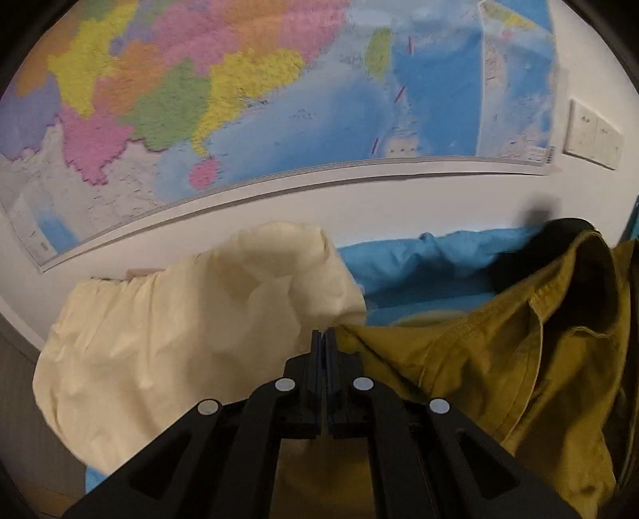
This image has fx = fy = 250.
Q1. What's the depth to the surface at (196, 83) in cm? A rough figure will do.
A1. The surface at (196, 83) sits about 15 cm away.

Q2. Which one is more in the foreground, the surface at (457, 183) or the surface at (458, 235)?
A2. The surface at (457, 183), by the look of it.

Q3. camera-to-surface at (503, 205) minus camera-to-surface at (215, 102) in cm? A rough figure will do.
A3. The surface at (503, 205) is 10 cm farther back.

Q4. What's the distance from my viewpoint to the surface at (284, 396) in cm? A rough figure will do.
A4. About 7 cm from the camera.

